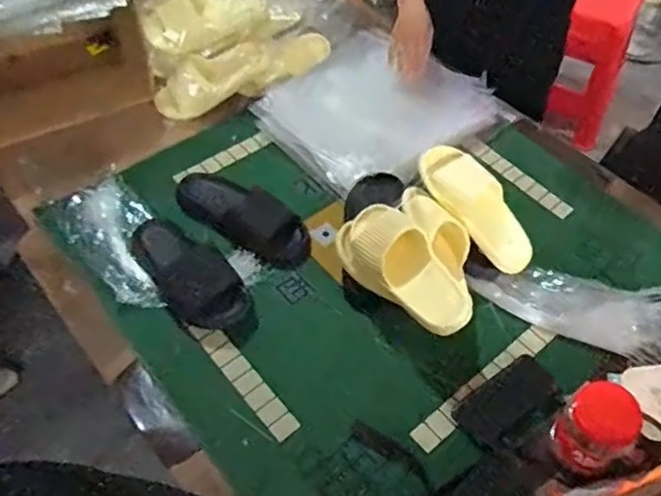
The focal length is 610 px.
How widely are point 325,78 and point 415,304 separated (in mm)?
583

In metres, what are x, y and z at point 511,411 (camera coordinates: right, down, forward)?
(0.266, 0.240, 0.878)

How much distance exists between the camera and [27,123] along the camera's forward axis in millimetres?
1239

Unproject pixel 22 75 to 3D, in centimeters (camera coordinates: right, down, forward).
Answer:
(-55.0, -30.9, 115.0)

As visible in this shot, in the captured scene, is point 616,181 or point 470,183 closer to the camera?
point 470,183

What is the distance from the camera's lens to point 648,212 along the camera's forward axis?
3.679ft

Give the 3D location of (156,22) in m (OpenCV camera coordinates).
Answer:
(-0.320, -0.417, 1.171)

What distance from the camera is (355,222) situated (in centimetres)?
98.9

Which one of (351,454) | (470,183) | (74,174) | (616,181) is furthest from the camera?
(74,174)

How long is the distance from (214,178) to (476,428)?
25.12 inches

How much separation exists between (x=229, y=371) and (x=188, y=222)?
0.285 m

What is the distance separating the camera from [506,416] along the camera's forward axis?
875 millimetres

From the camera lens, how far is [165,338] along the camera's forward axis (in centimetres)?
95.1

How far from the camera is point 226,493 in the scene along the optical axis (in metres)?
0.811

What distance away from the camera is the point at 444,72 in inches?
49.52

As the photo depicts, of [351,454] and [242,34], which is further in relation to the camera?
[242,34]

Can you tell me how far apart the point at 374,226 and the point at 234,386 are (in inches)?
12.50

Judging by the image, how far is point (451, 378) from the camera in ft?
3.034

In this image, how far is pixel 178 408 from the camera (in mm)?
894

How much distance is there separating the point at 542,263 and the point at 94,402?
0.739 m

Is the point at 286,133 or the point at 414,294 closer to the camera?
the point at 414,294

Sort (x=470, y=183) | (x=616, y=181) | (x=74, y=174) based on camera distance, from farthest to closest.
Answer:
(x=74, y=174)
(x=616, y=181)
(x=470, y=183)

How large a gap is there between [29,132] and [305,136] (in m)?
0.547
